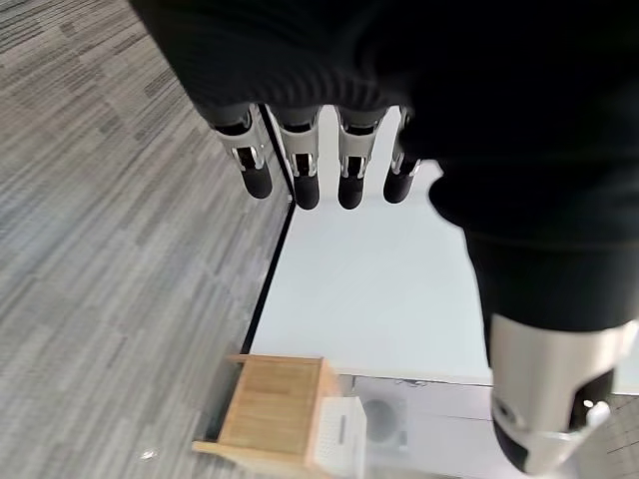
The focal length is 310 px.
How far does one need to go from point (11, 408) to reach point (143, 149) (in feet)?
2.185

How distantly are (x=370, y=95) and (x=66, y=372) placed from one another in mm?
843

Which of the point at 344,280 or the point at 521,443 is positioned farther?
the point at 344,280

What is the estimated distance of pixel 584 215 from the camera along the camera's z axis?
0.061 m

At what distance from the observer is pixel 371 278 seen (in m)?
1.412

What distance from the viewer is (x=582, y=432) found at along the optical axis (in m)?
0.117

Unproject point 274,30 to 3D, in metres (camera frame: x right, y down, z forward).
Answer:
(-0.011, -0.047, 0.065)

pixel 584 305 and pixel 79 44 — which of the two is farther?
pixel 79 44

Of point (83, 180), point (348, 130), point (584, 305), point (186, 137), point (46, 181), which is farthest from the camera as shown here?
point (186, 137)

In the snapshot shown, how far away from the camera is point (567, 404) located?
0.103 meters

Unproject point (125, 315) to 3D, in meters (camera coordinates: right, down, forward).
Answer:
(-0.508, 0.147, 0.791)

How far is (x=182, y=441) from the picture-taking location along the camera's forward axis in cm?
94.6

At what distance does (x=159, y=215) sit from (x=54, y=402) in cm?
51.5

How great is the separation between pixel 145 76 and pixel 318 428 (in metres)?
1.170

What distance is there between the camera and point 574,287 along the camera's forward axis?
0.236 feet

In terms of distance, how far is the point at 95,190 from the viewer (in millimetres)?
737

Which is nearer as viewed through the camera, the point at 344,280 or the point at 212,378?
the point at 212,378

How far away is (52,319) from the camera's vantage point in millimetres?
632

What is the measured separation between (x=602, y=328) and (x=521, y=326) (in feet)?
0.063

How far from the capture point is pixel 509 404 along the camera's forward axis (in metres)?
0.118

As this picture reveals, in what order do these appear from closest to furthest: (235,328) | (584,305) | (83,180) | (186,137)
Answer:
1. (584,305)
2. (83,180)
3. (186,137)
4. (235,328)

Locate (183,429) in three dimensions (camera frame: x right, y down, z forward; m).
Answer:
(-0.436, 0.525, 0.954)

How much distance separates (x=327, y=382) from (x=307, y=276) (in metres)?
0.549
